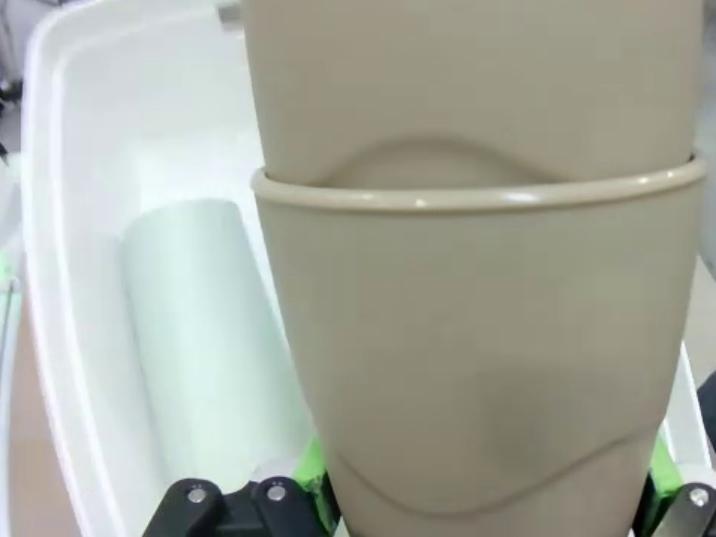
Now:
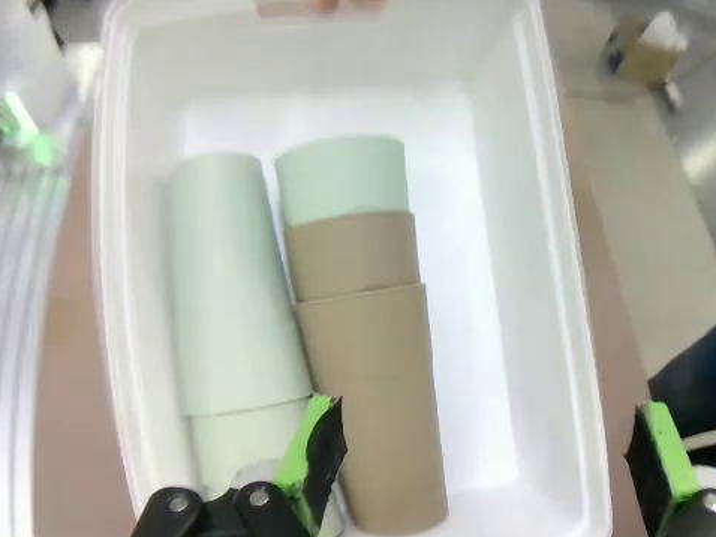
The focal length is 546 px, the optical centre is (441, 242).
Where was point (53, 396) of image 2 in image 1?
out of view
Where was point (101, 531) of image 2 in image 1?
out of view
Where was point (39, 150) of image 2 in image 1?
out of view
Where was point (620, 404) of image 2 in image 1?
hidden
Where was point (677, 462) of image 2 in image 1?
on the gripper
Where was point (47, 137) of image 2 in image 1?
out of view
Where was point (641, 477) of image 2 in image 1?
on the gripper
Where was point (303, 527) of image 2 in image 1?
on the gripper
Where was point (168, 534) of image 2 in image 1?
on the gripper
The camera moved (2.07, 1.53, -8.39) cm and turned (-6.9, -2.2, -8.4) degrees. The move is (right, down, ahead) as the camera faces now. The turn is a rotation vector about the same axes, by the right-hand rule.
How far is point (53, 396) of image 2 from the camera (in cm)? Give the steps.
Same point in image 1: out of view, so can't triangulate
Depth ~ 40.9 cm
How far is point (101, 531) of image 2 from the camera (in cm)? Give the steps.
Same point in image 1: out of view, so can't triangulate
Depth ~ 36.1 cm
